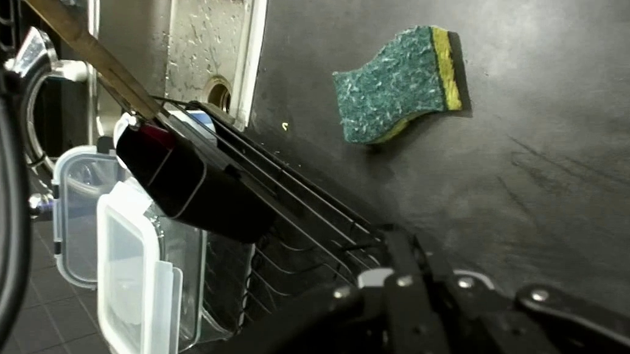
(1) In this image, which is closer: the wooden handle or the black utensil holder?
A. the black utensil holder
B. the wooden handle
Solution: B. the wooden handle
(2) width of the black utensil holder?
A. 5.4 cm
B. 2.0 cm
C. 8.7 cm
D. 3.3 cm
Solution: A. 5.4 cm
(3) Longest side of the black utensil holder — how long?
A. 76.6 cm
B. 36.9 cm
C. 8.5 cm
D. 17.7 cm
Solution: D. 17.7 cm
